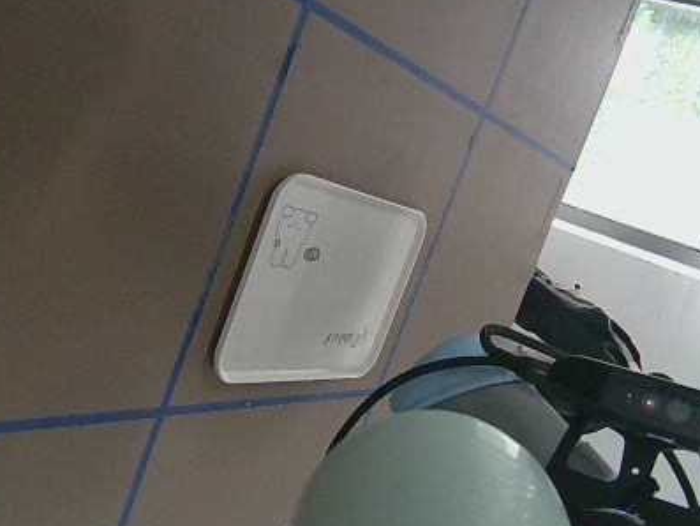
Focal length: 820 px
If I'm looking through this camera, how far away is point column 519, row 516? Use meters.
The camera is 0.155m from point column 519, row 516.
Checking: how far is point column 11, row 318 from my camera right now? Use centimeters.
Somewhere near 60.1cm.
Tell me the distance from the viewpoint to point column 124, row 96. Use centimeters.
60.7cm.
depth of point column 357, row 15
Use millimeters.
It's roughly 783mm from the lens.
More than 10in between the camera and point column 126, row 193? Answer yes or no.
yes
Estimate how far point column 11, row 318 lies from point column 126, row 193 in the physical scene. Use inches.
Best guess: 4.9in.
